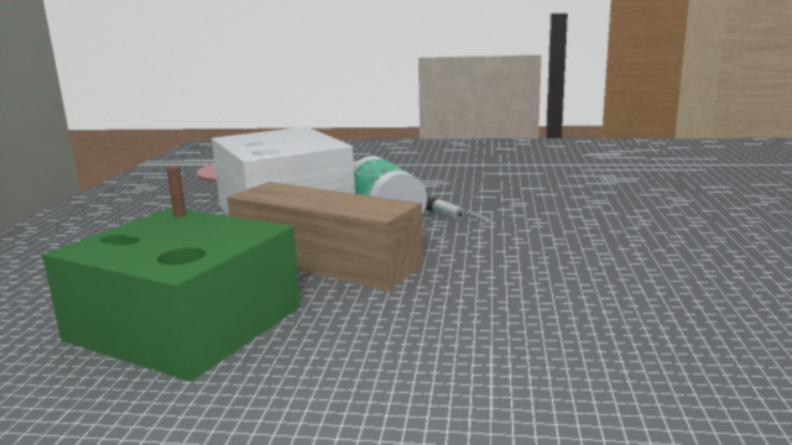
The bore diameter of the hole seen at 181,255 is 0.030 metres.
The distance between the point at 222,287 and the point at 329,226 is 0.132 metres.
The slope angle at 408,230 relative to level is 90°.
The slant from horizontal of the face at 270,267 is 90°.
